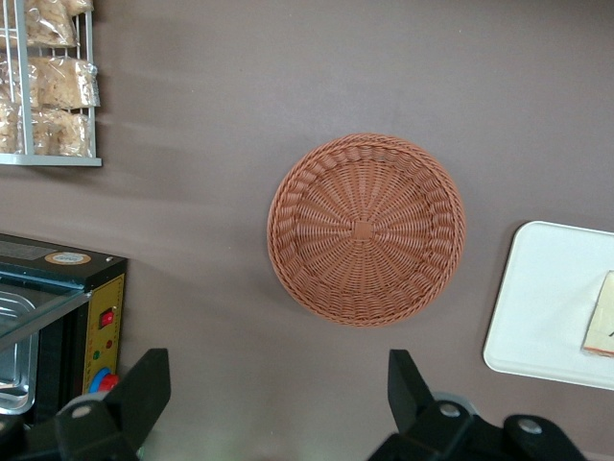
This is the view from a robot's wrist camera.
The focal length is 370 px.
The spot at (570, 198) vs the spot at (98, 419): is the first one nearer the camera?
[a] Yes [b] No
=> b
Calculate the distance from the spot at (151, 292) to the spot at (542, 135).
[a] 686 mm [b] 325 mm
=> a
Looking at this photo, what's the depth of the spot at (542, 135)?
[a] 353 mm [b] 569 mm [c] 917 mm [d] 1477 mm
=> b
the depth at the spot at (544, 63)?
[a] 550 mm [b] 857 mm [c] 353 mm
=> a
